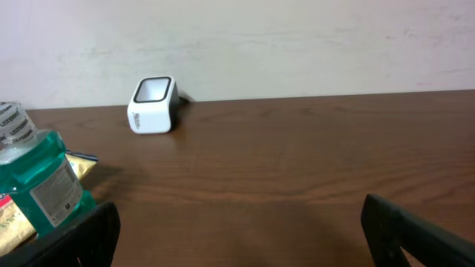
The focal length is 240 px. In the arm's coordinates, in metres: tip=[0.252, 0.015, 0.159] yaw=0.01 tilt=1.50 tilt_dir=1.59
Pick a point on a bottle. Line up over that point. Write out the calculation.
Bottle: at (41, 185)
Where the gripper would land: below the image
Offset right in the image ≈ -0.207 m
Offset up in the image ≈ 0.120 m
Image right, in the arm's axes = (cos(yaw), sin(yaw)) = (cos(0.01), sin(0.01)) = (1.000, 0.010)
Image up, in the arm's axes = (-sin(yaw), cos(yaw)) = (-0.010, 1.000)
Move = offset right · image right + offset up · image up = -0.207 · (1.000, 0.010) + 0.120 · (-0.010, 1.000) = (-0.208, 0.118) m
New position = tip + move = (0.252, 0.015) + (-0.208, 0.118) = (0.044, 0.133) m
Distance to move = √((-0.208)² + 0.118²) = 0.239 m
Lined up to begin with (within 0.02 m)? 0.239 ≥ 0.02, so no
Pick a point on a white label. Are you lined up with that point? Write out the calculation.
White label: at (56, 195)
Where the gripper would land: below the image
Offset right in the image ≈ -0.206 m
Offset up in the image ≈ 0.128 m
Image right, in the arm's axes = (cos(yaw), sin(yaw)) = (cos(0.01), sin(0.01)) = (1.000, 0.010)
Image up, in the arm's axes = (-sin(yaw), cos(yaw)) = (-0.010, 1.000)
Move = offset right · image right + offset up · image up = -0.206 · (1.000, 0.010) + 0.128 · (-0.010, 1.000) = (-0.207, 0.126) m
New position = tip + move = (0.252, 0.015) + (-0.207, 0.126) = (0.045, 0.141) m
Distance to move = √((-0.207)² + 0.126²) = 0.242 m
Lined up (within 0.02 m)? 0.242 ≥ 0.02, so no
